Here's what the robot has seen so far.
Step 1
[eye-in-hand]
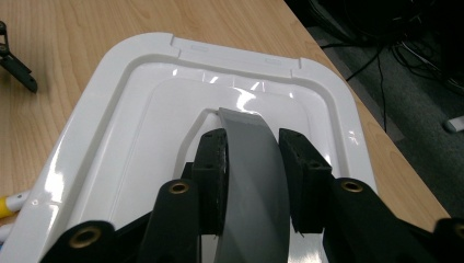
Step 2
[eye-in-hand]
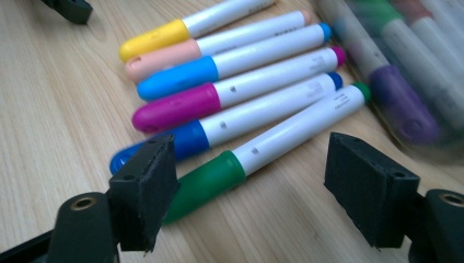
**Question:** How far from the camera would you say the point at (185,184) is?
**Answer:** 0.11 m

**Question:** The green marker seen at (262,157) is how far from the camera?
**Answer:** 0.12 m

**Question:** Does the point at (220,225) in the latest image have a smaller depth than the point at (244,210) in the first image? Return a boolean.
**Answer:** false

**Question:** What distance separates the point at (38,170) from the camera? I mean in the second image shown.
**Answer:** 0.12 m

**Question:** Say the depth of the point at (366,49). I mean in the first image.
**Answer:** 1.46 m

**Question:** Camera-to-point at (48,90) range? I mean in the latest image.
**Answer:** 0.15 m

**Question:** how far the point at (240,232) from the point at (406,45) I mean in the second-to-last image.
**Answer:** 1.92 m

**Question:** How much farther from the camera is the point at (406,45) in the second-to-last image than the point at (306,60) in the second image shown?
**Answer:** 1.37 m

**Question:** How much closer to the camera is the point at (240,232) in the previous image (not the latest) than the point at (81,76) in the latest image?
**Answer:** 0.08 m

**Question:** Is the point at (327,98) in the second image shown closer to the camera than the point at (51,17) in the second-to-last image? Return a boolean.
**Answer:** true

